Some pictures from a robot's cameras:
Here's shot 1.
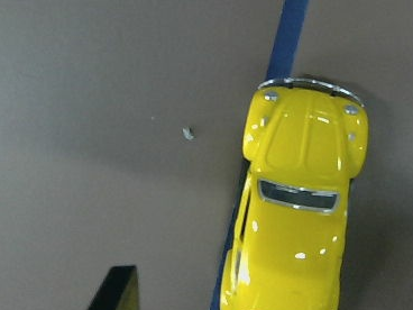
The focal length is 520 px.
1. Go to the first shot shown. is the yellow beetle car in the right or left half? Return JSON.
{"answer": "right"}
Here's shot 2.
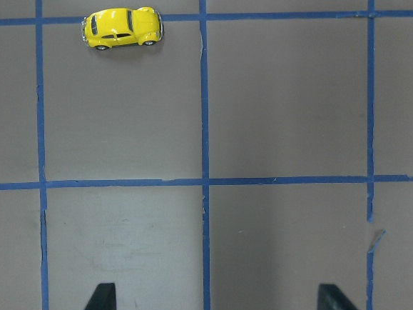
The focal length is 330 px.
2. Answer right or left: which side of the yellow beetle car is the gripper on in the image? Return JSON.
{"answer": "right"}
